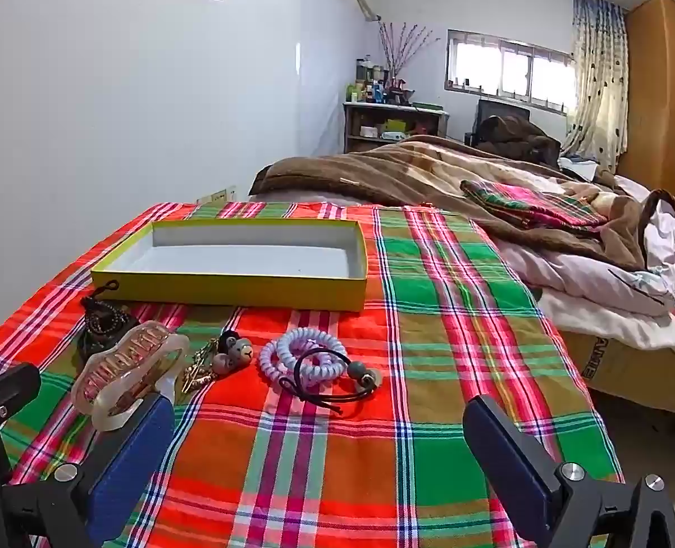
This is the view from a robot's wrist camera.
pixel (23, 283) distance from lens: 65.9 centimetres.
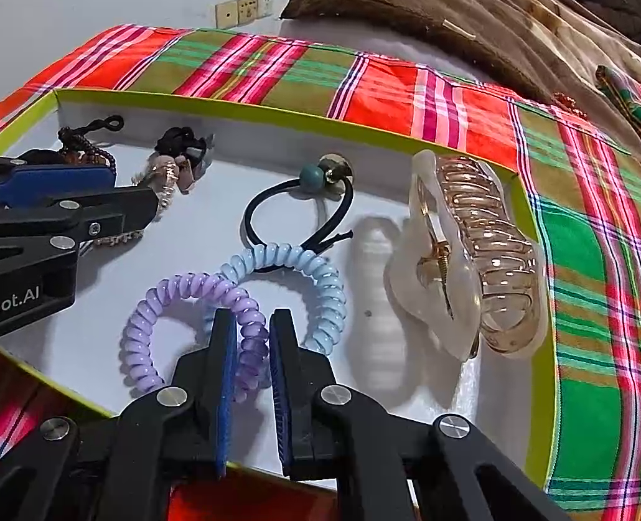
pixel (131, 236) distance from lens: 15.6 centimetres.
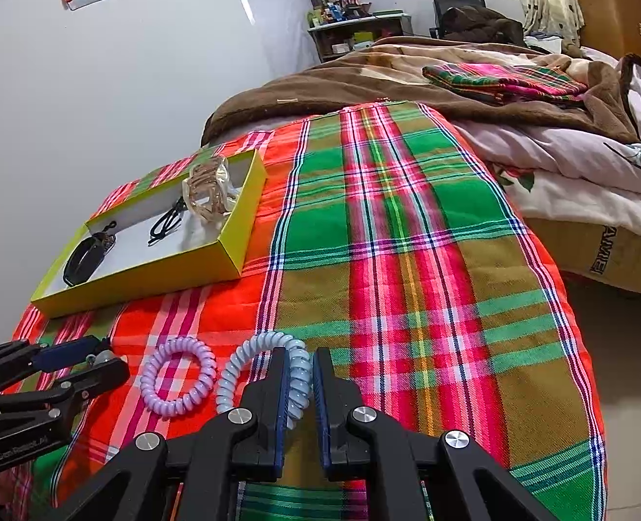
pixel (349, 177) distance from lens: 25.0 centimetres.
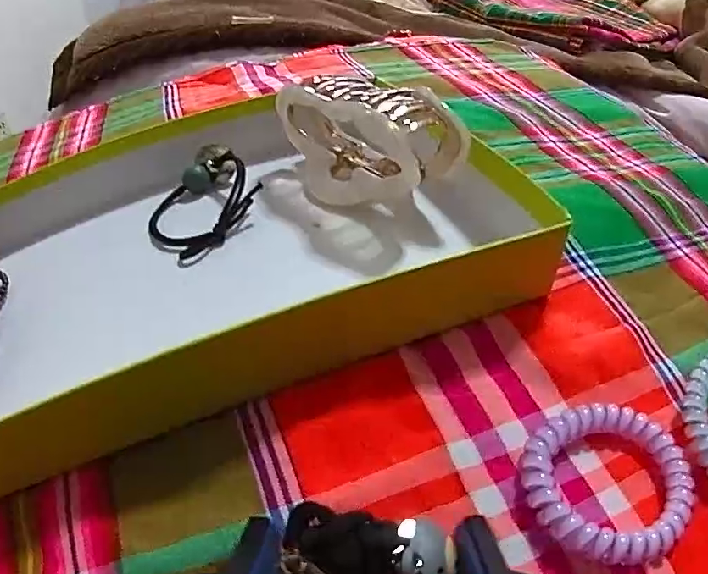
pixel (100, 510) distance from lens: 12.3 centimetres.
